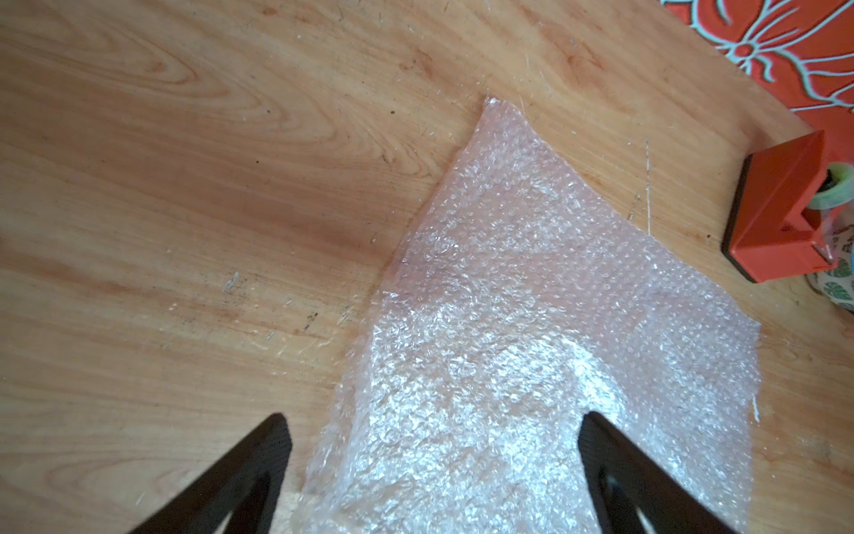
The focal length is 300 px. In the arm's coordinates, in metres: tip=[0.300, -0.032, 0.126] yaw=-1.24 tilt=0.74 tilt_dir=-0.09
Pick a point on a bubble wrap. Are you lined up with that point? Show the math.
Bubble wrap: at (538, 316)
Going straight down, the gripper lands at: (371, 375)
Error right in the image: about 0.133 m
Error up in the image: about 0.036 m
Image right, in the arm's axes = (cos(yaw), sin(yaw)) = (cos(-1.24), sin(-1.24)) = (0.325, -0.946)
Image up, in the arm's axes = (-sin(yaw), cos(yaw)) = (0.946, 0.325)
Move = error right * image right + error up * image up = 0.133 * (0.325, -0.946) + 0.036 * (0.946, 0.325) = (0.077, -0.114) m
New position = tip + move = (0.300, -0.032) + (0.077, -0.114) = (0.377, -0.146) m
Length of the move = sqrt(0.077^2 + (-0.114)^2) = 0.138 m
Lined up (within 0.02 m)? 0.138 >= 0.02, so no
